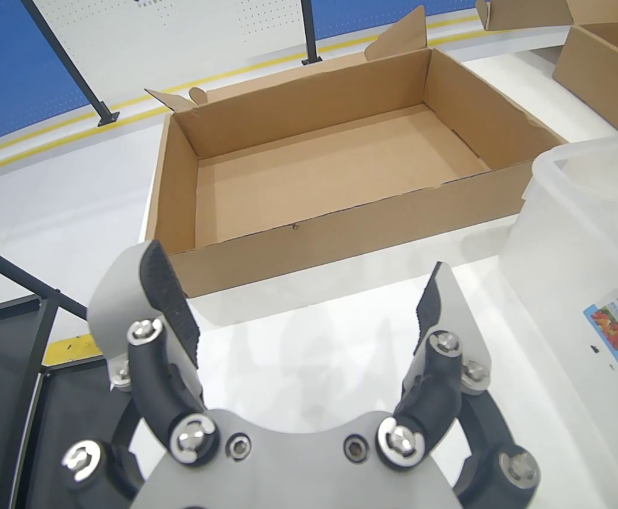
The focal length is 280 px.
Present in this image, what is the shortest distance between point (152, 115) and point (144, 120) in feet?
0.17

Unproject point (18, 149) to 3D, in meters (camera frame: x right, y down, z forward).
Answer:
(-1.647, -0.602, 1.362)

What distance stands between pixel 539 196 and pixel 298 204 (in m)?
0.20

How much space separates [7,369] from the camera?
0.40 m

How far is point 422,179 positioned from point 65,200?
144.4 cm

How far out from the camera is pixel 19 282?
1.380 ft

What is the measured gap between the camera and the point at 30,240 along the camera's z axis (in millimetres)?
992

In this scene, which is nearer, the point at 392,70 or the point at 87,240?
the point at 392,70

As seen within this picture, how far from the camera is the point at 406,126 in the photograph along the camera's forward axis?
14.18 inches

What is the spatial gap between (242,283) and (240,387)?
8.4cm

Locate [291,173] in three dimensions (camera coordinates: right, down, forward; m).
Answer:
(-0.021, -0.094, 0.329)

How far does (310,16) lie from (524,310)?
6.121 ft

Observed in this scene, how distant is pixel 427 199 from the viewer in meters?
0.22

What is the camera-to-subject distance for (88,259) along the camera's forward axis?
910 millimetres

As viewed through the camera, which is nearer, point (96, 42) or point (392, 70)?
point (392, 70)

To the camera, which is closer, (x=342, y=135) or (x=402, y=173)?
(x=402, y=173)

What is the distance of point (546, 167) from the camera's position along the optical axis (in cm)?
16.2

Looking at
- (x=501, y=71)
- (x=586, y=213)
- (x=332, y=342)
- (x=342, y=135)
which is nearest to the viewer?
(x=586, y=213)

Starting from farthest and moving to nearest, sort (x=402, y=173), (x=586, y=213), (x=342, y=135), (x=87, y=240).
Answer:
(x=87, y=240), (x=342, y=135), (x=402, y=173), (x=586, y=213)

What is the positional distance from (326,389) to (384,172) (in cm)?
23.3

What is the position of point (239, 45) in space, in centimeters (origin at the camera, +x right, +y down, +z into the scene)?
(-39.7, -121.1, 155.1)

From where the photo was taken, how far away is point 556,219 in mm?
162

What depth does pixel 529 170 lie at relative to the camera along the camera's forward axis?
0.737 ft
